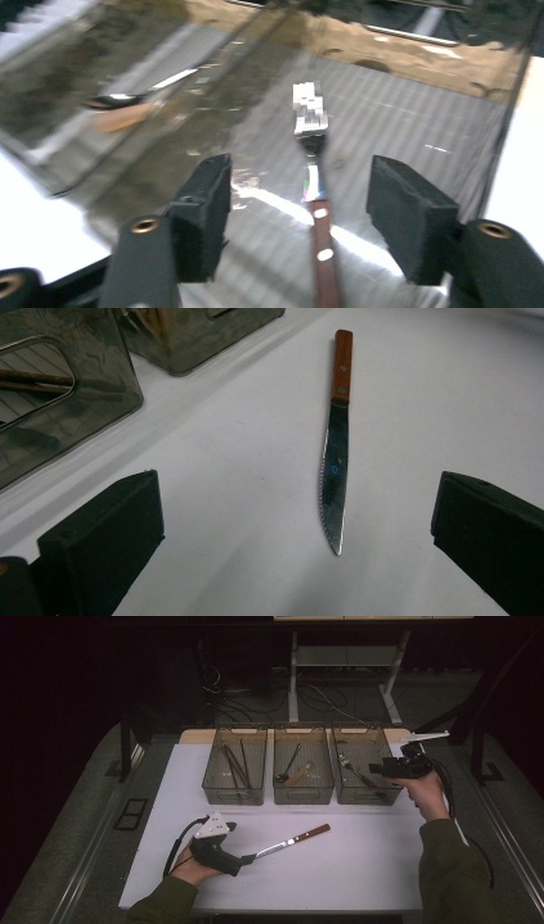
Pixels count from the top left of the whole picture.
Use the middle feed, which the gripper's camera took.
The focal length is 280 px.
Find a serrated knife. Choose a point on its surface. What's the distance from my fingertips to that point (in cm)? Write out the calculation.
Where the fingertips would meet: pixel (295, 479), depth ~ 11.4 cm
Serrated knife: pixel (337, 446), depth ~ 17.5 cm
Ahead = object depth - fingertip depth = 17.5 - 11.4 = 6.1 cm
Right of the fingertips ~ 3.1 cm
Down from the fingertips ~ -1.8 cm
Straight-line distance = sqrt(ahead**2 + right**2 + down**2) = sqrt(6.1**2 + 3.1**2 + (-1.8)**2) = 7.1 cm
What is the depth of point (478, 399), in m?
0.22
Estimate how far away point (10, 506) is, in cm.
13.7
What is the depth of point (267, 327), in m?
0.26
